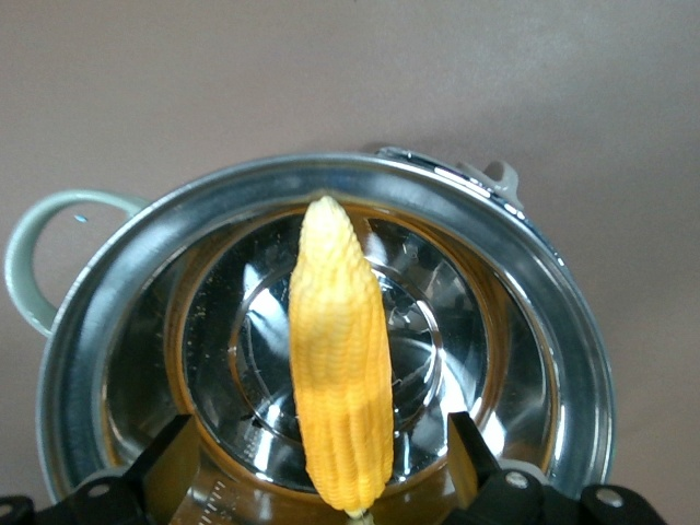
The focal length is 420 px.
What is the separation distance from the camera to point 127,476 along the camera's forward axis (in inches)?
4.46

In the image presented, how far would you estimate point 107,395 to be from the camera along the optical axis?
0.185 metres

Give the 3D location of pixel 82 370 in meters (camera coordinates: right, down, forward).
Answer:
(-0.111, 0.043, 0.172)

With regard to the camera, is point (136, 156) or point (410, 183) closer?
point (410, 183)

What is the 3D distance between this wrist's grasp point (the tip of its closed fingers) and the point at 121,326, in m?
0.094

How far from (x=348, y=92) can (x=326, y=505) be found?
255 millimetres

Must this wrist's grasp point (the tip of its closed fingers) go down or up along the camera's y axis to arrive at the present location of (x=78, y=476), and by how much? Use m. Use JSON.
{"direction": "down", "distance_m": 0.029}

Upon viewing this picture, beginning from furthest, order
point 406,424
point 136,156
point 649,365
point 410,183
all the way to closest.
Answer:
point 649,365
point 136,156
point 406,424
point 410,183

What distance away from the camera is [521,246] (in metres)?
0.161

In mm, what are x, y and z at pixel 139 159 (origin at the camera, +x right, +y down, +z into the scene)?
(-143, -70, 281)

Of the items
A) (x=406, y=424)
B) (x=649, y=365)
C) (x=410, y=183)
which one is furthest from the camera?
(x=649, y=365)

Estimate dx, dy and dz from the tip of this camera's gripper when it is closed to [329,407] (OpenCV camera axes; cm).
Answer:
(0.0, 0.5, 2.9)

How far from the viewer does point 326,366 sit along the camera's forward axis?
183mm

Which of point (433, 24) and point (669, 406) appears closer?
point (433, 24)

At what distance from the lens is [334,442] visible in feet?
0.658

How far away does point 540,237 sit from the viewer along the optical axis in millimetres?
160

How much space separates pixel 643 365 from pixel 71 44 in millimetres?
447

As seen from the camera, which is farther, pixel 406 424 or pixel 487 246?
pixel 406 424

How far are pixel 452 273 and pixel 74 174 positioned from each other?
0.257 m

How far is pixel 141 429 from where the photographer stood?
0.697 feet

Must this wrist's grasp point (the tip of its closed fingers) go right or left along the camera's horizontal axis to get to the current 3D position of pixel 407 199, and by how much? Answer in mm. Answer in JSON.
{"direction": "right", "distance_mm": 31}

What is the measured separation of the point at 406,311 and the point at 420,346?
0.023m

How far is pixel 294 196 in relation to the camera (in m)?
0.158

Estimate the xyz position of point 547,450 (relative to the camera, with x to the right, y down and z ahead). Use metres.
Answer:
(0.087, 0.083, 0.188)

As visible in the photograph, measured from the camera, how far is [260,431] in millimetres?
264

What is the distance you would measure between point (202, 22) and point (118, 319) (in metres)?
0.199

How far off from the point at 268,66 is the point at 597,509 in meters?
0.274
